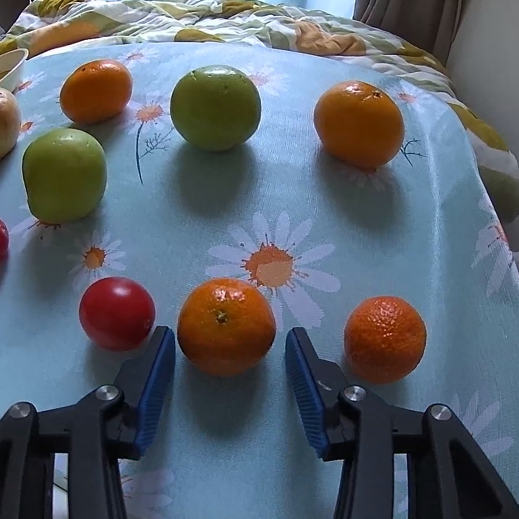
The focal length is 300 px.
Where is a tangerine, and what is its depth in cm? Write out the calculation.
Position in the image: (225, 320)
Opposite edges: (191, 292), (259, 361)
Size in pixels = √((259 − 191)² + (361 − 292)²) = 97 px
True size ≈ 3.5 cm
Distance from the camera = focal length × true size ÷ size in pixels = 300 × 3.5 ÷ 97 = 10.8 cm
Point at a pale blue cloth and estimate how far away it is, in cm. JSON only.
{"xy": [231, 475], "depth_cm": 9.8}
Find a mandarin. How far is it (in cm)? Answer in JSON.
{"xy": [97, 91], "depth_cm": 17.3}
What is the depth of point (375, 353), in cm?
9.8
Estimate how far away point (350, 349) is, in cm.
10.7
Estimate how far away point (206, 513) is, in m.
0.088
